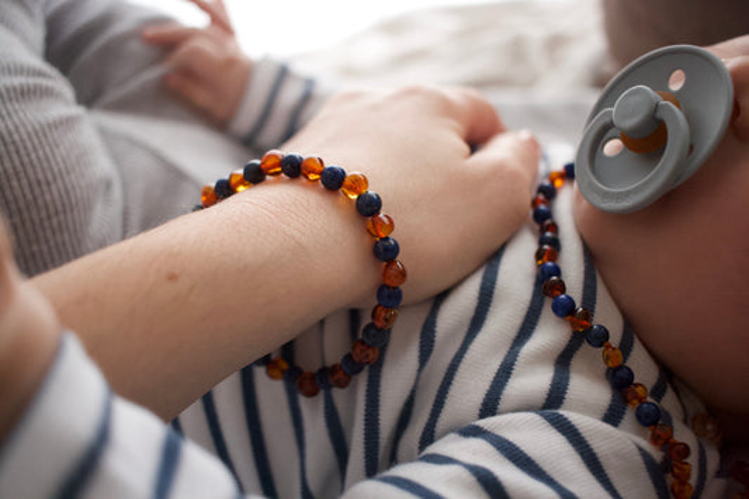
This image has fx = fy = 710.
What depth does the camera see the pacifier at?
17.5 cm.

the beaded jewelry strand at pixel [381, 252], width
6.0 cm.

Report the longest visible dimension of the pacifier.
4.8 cm.

